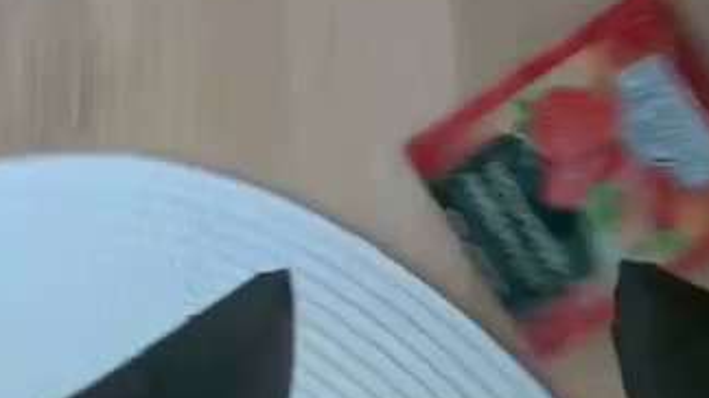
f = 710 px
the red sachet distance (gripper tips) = 82 mm
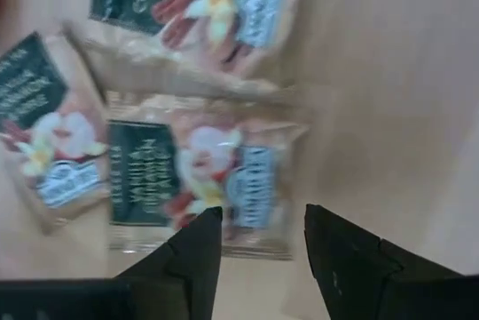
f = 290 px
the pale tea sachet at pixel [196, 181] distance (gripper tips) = 31 mm
